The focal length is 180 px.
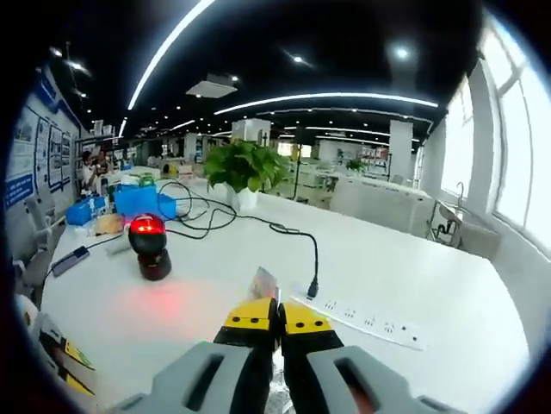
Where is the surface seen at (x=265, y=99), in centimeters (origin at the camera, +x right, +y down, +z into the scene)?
(-49.2, -286.7, 398.9)

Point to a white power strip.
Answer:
(371, 320)

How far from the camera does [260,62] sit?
2421mm

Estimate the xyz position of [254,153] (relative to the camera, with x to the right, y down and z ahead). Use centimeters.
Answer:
(-11.6, -22.1, 66.0)

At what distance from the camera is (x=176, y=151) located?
18.487ft

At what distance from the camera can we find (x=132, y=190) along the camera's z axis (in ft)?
1.429

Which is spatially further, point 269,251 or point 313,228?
point 313,228

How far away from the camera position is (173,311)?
24.3cm

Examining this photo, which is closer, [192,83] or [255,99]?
[192,83]

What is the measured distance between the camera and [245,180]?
69.1 centimetres

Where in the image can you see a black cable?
(316,258)

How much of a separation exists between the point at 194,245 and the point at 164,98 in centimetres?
532.9

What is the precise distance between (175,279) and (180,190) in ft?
3.048

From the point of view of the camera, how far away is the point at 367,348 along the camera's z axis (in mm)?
209

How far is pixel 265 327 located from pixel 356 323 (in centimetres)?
27.5

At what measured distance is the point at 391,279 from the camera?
380 millimetres

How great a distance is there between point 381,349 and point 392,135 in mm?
5276

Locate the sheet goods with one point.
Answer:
[263, 281]

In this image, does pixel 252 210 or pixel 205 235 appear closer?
pixel 205 235

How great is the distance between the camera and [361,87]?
2.823 m
